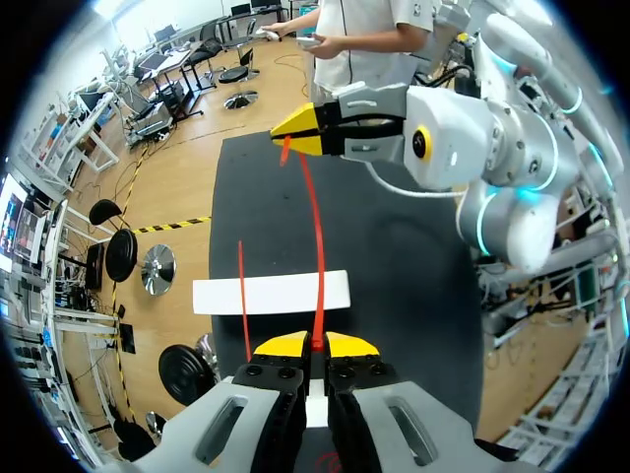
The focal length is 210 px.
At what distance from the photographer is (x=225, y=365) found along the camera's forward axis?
0.38m

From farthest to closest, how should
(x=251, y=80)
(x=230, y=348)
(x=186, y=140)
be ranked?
(x=251, y=80)
(x=186, y=140)
(x=230, y=348)

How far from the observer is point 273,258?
0.46 m

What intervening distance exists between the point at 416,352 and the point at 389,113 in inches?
18.71

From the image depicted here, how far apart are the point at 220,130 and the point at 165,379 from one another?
1973mm

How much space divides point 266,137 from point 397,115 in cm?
52.2

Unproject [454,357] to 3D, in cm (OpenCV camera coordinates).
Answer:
(34.5, 29.2, 39.5)

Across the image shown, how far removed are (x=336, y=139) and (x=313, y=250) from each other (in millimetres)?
315

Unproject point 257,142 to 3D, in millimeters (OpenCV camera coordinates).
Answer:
(-190, -308, 561)

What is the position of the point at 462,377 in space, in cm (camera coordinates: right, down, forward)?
(38.3, 36.1, 37.5)

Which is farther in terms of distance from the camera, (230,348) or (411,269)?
(411,269)

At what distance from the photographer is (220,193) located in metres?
0.51

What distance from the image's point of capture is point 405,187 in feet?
1.74

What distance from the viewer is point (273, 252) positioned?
463mm

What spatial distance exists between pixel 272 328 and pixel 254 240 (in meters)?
0.20

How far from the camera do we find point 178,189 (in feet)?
4.56

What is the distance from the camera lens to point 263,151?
0.55m

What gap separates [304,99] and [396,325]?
2.14 metres

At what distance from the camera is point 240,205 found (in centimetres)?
49.6

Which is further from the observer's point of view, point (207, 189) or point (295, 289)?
point (207, 189)

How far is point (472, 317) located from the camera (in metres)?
0.43

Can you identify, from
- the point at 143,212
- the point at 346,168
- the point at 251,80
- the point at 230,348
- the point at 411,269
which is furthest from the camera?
the point at 251,80
